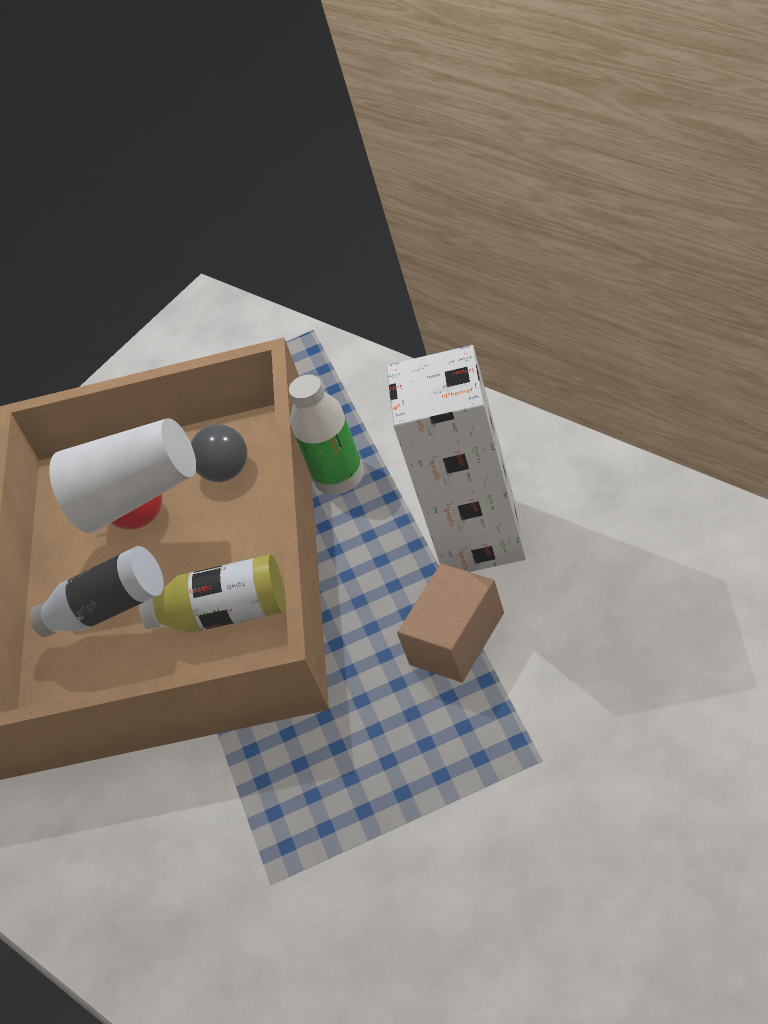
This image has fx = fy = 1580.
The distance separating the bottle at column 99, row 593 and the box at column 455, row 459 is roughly 0.34 metres.
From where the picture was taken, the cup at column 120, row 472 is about 1.41 metres away.
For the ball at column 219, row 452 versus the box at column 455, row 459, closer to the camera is the box.
